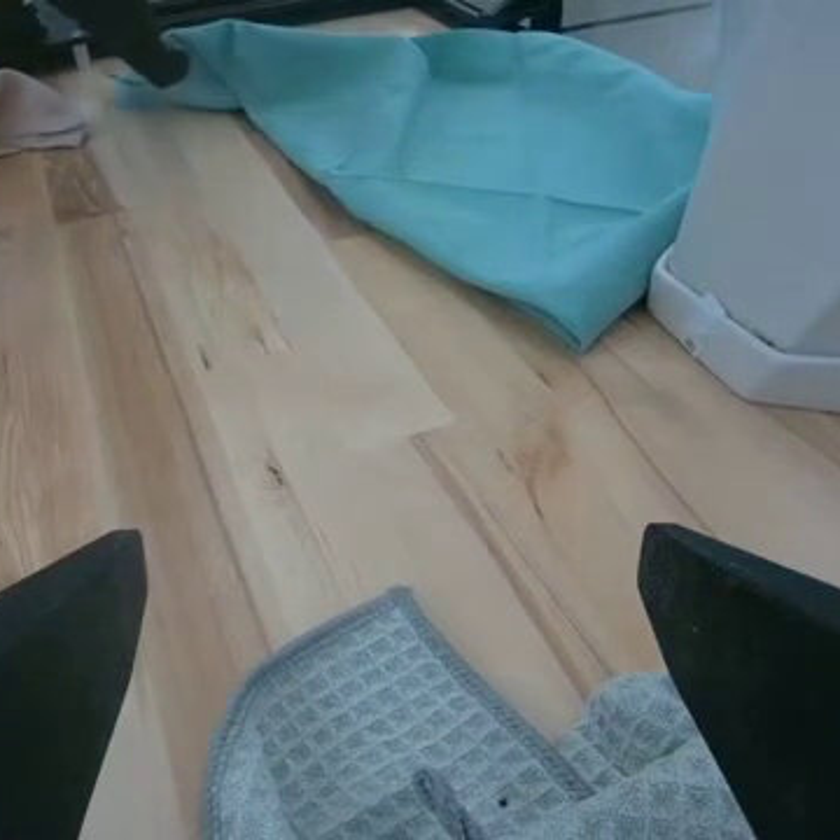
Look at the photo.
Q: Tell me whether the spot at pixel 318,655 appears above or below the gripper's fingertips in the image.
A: Below.
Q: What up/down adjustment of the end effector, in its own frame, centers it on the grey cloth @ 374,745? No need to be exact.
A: Down 9 cm.
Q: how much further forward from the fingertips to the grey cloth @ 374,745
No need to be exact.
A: Approx. 5 cm.
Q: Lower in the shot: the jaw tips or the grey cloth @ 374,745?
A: The grey cloth @ 374,745.
